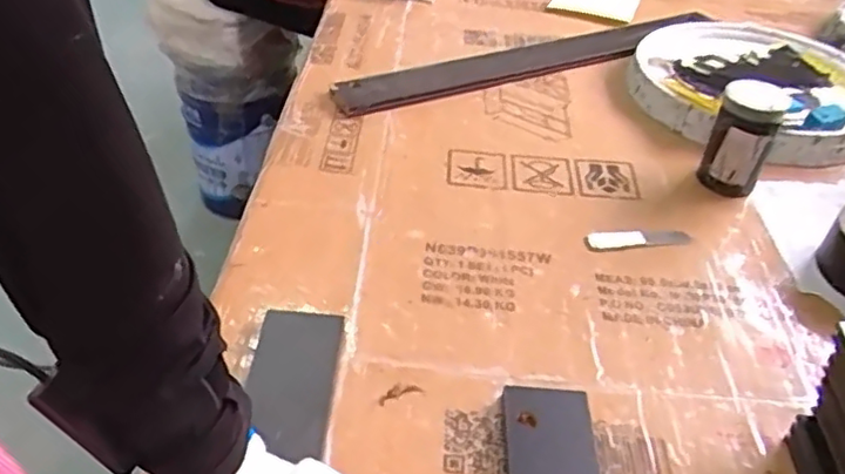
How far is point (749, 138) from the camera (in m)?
0.647
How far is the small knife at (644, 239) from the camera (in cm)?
65.6
